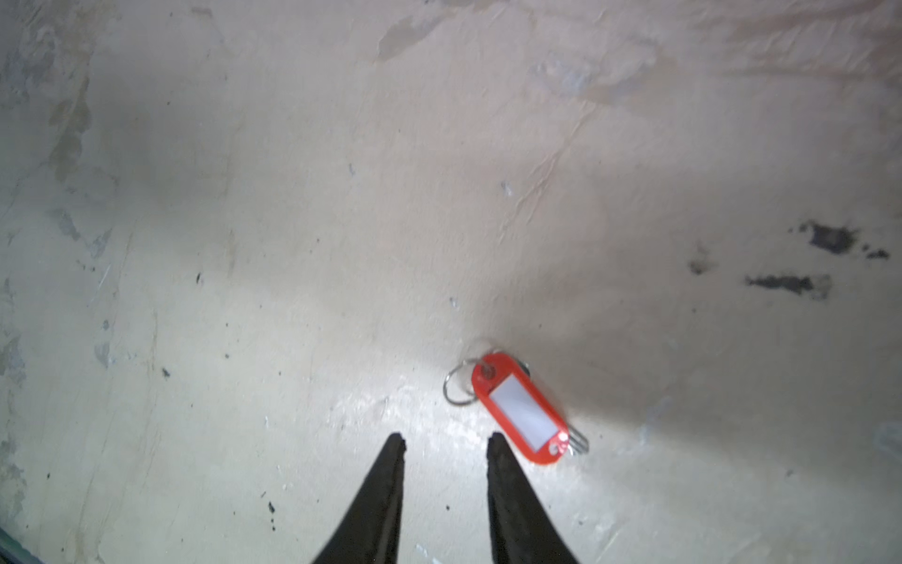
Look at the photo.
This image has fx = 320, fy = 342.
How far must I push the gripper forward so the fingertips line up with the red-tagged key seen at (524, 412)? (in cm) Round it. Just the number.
3
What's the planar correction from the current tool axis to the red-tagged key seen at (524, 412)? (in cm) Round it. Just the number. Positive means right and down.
3, 2
